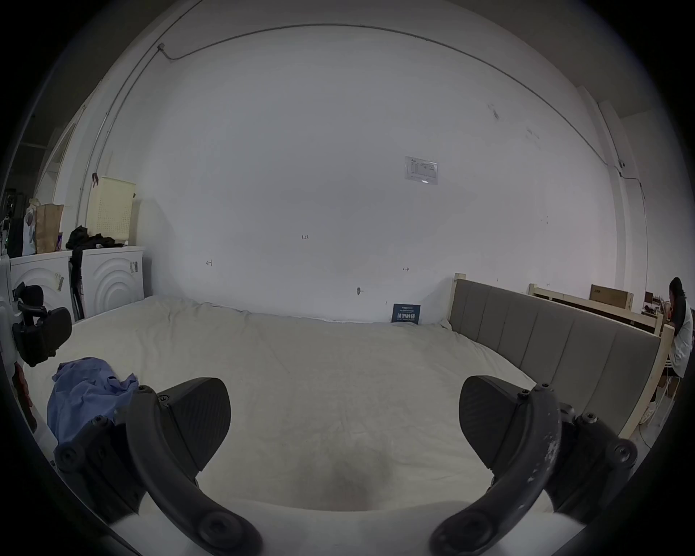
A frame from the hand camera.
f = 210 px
1. how far is the point at <240, 144> from the point at <389, 118> in real life
Measure in cm.
101.4
2. Seen from the camera, which is farther off, the point at <467, 363> or the point at <265, 411>?
point at <467, 363>
3. The point at <240, 144> — depth? Measure in cm.
106.6
